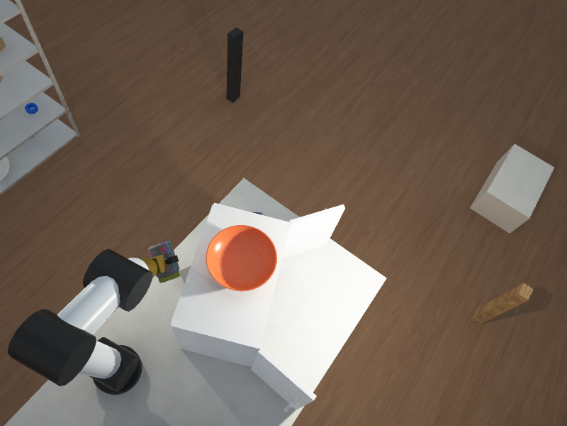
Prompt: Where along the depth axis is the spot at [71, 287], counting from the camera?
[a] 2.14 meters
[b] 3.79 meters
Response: [a] 2.14 meters

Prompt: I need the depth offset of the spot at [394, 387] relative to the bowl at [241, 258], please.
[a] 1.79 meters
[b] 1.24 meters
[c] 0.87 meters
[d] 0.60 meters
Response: [c] 0.87 meters

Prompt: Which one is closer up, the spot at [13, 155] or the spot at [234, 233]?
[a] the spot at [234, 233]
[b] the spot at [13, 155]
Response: [a] the spot at [234, 233]

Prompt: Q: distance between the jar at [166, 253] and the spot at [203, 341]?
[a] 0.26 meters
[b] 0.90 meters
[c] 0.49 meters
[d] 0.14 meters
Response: [a] 0.26 meters

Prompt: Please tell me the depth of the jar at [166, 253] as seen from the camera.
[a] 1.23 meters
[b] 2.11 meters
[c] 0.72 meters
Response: [a] 1.23 meters

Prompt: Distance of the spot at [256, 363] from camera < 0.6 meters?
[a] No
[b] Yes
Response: [a] No

